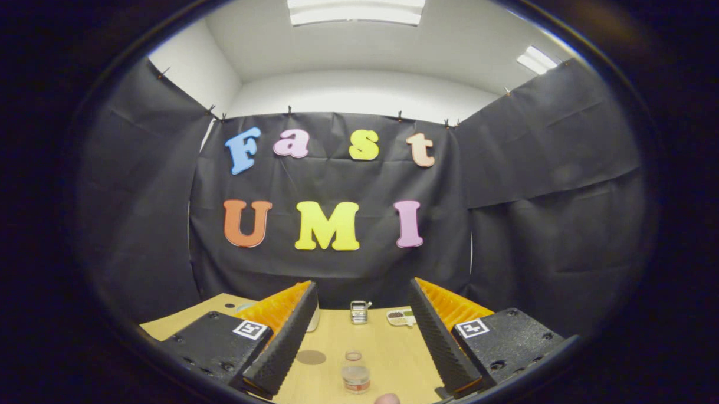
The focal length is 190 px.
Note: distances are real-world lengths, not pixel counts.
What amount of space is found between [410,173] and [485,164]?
0.49 metres

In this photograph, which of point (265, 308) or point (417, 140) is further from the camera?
point (417, 140)

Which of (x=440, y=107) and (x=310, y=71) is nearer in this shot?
(x=440, y=107)

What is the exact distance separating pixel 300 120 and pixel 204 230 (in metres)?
1.09

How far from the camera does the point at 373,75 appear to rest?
169.5 cm

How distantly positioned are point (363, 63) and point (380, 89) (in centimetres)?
64.9

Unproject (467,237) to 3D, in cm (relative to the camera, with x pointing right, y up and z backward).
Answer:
(66.1, -24.8, -103.7)

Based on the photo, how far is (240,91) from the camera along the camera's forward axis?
1.64m

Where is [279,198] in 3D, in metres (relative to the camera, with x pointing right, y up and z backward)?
(-0.456, 0.026, -1.044)

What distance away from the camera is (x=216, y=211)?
0.98m

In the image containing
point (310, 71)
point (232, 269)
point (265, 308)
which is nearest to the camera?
point (265, 308)

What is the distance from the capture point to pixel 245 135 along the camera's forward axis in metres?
1.17

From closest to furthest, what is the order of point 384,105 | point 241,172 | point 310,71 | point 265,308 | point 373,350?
1. point 265,308
2. point 373,350
3. point 241,172
4. point 384,105
5. point 310,71

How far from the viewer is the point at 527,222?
2.160ft

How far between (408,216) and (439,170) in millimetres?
419

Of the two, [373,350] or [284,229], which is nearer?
[373,350]

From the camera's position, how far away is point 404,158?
1.19 meters

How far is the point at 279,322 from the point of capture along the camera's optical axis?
3.50 inches

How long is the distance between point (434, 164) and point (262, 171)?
1.10 m

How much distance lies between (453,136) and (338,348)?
156.9 centimetres

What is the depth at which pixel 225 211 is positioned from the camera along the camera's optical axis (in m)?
0.99

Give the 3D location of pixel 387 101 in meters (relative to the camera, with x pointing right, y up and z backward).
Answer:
(0.249, 1.064, -1.540)

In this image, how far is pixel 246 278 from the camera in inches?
34.40
